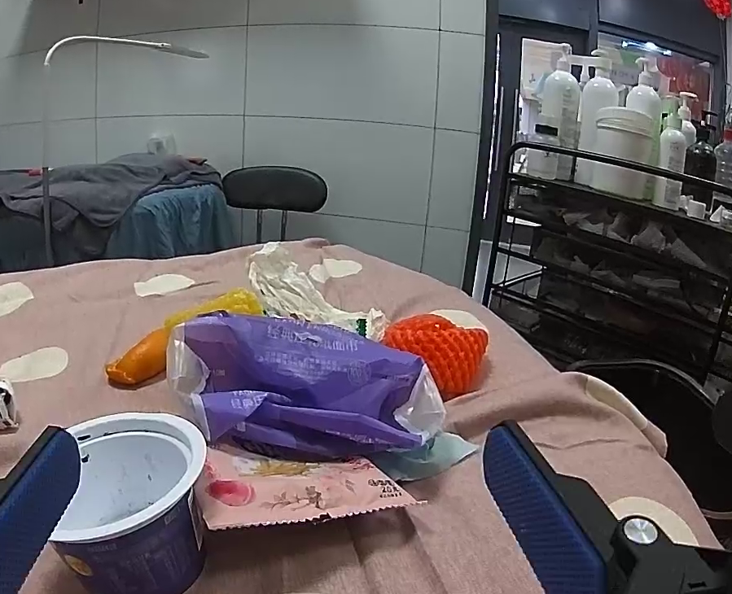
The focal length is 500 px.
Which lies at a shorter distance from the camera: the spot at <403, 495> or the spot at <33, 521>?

the spot at <33, 521>

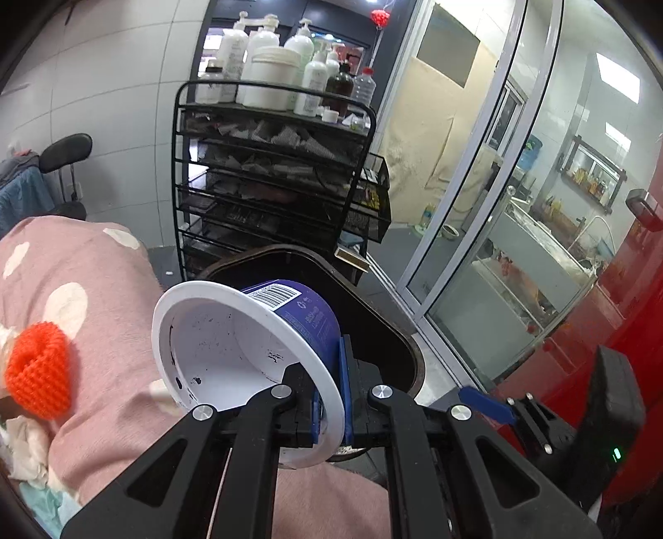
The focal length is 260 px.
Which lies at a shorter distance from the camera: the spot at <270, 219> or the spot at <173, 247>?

the spot at <270, 219>

